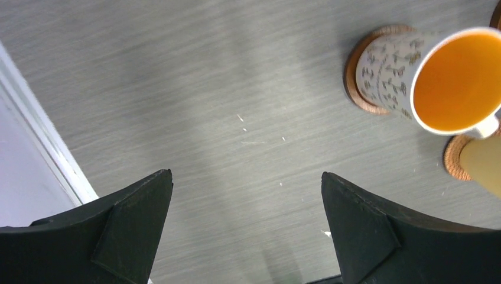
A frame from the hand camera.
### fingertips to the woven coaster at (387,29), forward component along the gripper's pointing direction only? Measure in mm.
Approximately 216 millimeters.

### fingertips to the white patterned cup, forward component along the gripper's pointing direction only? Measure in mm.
Approximately 132 millimeters.

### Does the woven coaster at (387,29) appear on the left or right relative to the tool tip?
Right.

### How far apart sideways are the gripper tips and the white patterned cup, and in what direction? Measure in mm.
Right by 139 millimeters.

